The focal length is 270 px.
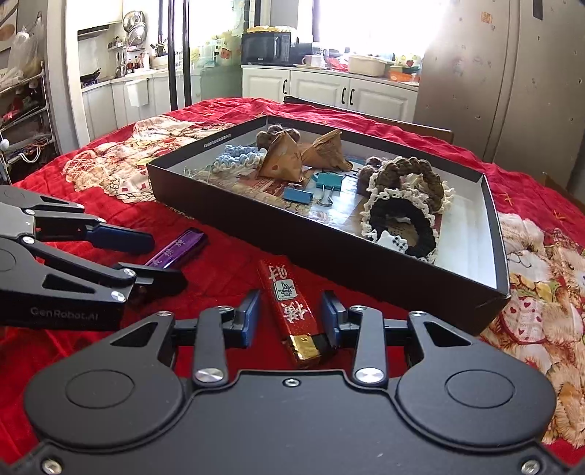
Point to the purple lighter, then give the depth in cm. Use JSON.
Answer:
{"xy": [183, 245], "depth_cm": 19.4}

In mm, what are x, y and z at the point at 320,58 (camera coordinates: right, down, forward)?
(211, -1211, 1649)

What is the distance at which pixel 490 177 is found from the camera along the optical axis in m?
0.359

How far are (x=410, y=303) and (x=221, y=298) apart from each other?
121mm

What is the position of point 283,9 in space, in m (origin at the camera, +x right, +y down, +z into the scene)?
(-0.057, -1.879, 1.763)

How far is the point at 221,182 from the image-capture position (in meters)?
0.280

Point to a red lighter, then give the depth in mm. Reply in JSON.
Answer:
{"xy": [289, 303], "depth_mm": 155}

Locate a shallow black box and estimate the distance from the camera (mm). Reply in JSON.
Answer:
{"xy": [293, 234], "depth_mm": 180}

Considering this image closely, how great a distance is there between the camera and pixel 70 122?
3.239 ft

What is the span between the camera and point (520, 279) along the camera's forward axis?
0.179m

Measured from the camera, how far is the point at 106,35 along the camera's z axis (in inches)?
94.96

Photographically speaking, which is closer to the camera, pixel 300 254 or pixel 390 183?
pixel 300 254

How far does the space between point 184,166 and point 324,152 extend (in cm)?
15.7

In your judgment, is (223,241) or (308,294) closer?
(308,294)

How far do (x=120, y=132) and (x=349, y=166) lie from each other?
1.441 ft

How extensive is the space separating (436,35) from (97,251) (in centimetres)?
139.0

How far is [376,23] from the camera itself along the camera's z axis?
5.124ft

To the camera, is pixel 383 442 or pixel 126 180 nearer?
pixel 383 442

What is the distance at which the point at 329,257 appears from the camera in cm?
17.4

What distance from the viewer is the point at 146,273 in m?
0.148
